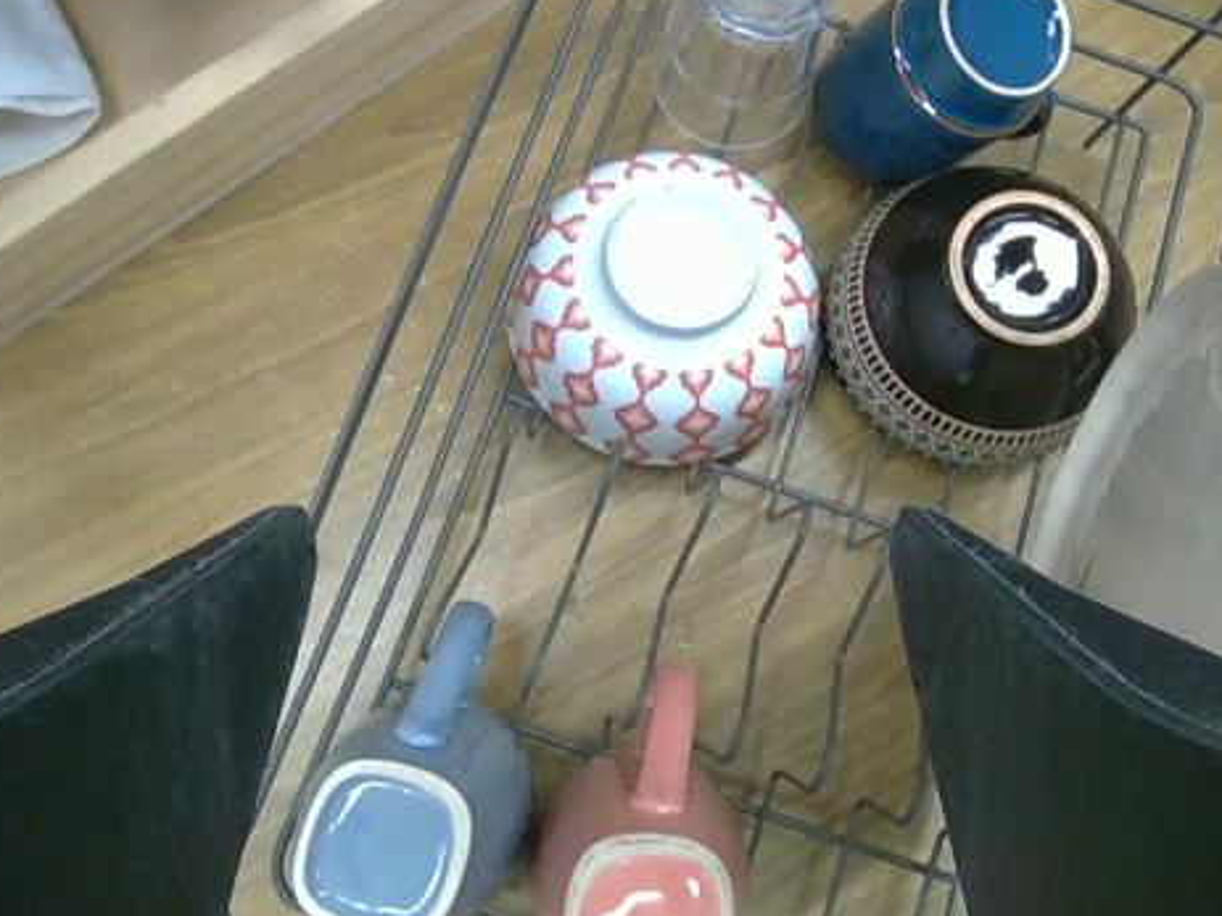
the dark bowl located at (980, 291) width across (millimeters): 95
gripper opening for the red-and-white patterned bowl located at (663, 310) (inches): 4.1
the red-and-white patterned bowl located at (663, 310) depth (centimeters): 32.8
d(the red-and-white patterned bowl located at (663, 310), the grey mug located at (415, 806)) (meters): 0.161
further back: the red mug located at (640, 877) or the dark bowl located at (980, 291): dark bowl
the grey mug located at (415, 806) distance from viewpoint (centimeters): 26.3
